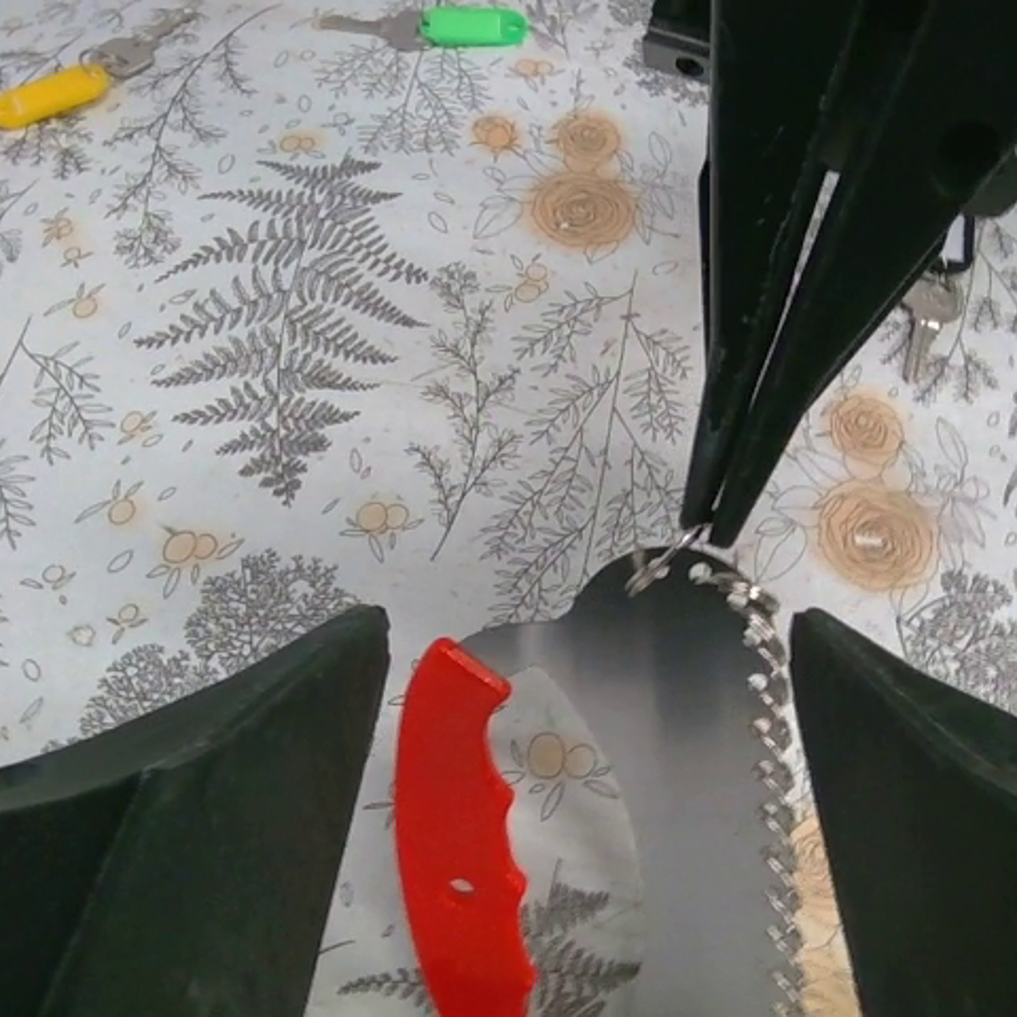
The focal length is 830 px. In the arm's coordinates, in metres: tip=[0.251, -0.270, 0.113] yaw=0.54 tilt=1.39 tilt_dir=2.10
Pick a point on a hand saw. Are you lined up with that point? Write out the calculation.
Hand saw: at (672, 672)
Spot straight below the gripper: (581, 660)
Error right in the picture: about 0.017 m
Error up in the picture: about -0.004 m
Picture right, in the arm's axes = (cos(yaw), sin(yaw)) = (cos(0.54), sin(0.54)) = (0.858, 0.514)
Picture up, in the arm's axes = (-sin(yaw), cos(yaw)) = (-0.514, 0.858)
Move = error right * picture right + error up * picture up = 0.017 * (0.858, 0.514) + (-0.004) * (-0.514, 0.858) = (0.017, 0.005) m
Target = tip + move = (0.251, -0.270) + (0.017, 0.005) = (0.268, -0.265) m
Distance to move = sqrt(0.017^2 + 0.005^2) = 0.018 m
Lined up (within 0.02 m)? 0.018 < 0.02, so yes
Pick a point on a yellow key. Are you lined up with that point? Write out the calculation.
Yellow key: at (37, 100)
Spot straight below the gripper: (581, 660)
Error right in the picture: about -0.222 m
Error up in the picture: about 0.253 m
Picture right, in the arm's axes = (cos(yaw), sin(yaw)) = (cos(0.54), sin(0.54)) = (0.858, 0.514)
Picture up, in the arm's axes = (-sin(yaw), cos(yaw)) = (-0.514, 0.858)
Move = error right * picture right + error up * picture up = -0.222 * (0.858, 0.514) + 0.253 * (-0.514, 0.858) = (-0.321, 0.103) m
Target = tip + move = (0.251, -0.270) + (-0.321, 0.103) = (-0.070, -0.167) m
Distance to move = sqrt((-0.321)^2 + 0.103^2) = 0.337 m
Lined up (within 0.02 m)? 0.337 >= 0.02, so no
